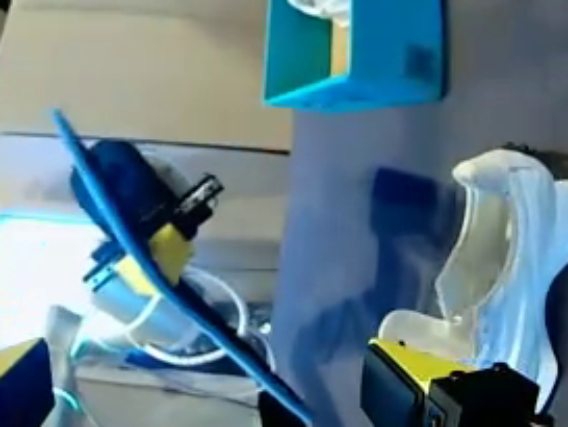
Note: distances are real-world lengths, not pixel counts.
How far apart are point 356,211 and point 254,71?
1471mm

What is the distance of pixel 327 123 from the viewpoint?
34.69 inches

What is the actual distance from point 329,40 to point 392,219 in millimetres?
416

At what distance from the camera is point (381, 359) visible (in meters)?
0.109

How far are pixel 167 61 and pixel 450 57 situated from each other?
5.483ft

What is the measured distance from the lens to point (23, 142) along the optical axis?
1689 mm

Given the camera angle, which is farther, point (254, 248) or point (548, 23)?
point (254, 248)

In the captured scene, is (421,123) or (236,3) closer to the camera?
(421,123)

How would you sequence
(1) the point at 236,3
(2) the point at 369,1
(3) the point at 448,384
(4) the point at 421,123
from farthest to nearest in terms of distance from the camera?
(1) the point at 236,3 → (4) the point at 421,123 → (2) the point at 369,1 → (3) the point at 448,384

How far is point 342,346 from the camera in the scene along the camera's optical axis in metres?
0.769

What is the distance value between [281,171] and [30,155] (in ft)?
3.916

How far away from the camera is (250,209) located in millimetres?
2140

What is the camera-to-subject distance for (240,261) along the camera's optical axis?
7.381 ft

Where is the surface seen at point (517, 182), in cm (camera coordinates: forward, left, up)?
(31.4, -18.7, 2.2)

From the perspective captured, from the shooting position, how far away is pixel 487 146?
17.85 inches

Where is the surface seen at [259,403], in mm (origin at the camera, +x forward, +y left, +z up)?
(1051, 50, -486)

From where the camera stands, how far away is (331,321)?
2.703 feet
